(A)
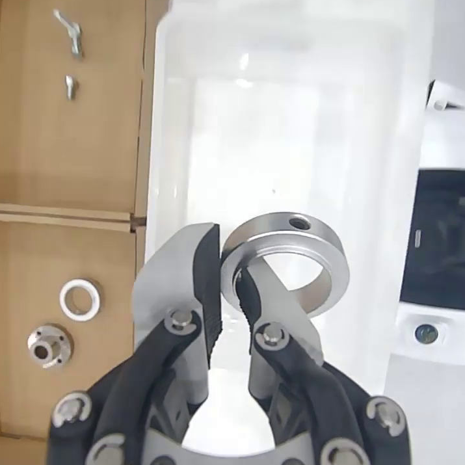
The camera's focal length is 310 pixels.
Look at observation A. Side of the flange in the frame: left.
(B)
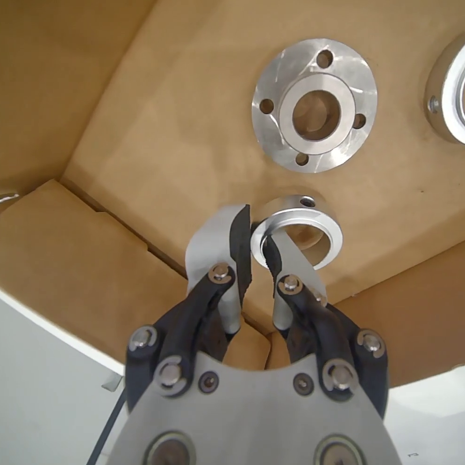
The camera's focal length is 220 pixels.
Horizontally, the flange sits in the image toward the right.
